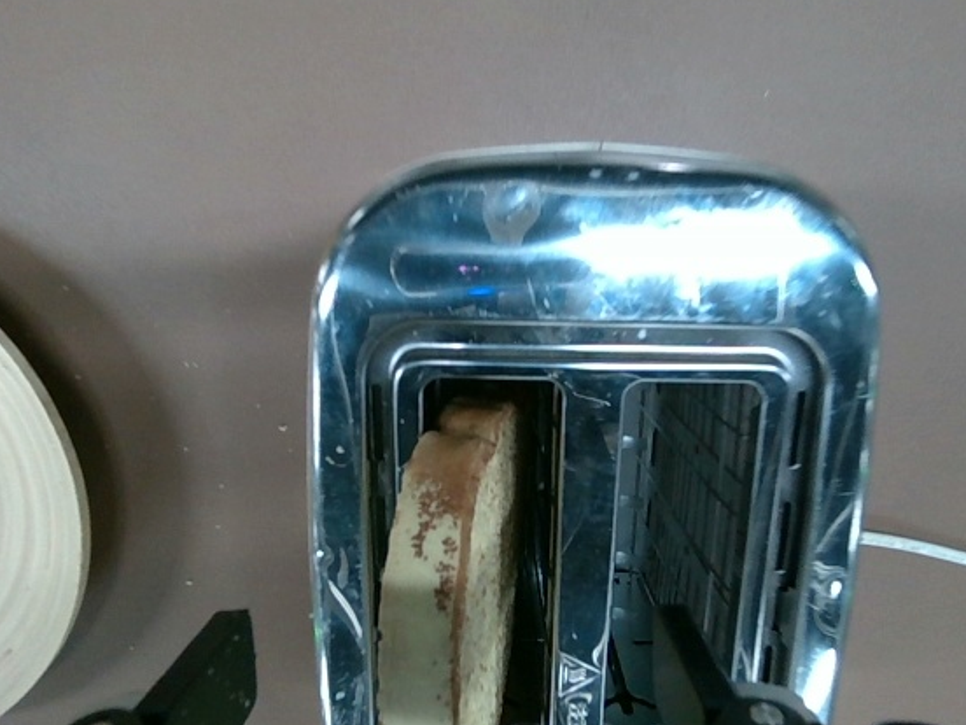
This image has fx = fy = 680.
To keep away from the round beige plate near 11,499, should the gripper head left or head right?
Right
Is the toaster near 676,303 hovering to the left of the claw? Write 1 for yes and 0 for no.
0
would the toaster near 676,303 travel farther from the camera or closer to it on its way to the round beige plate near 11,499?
Farther
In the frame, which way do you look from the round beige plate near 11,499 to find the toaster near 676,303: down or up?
Up
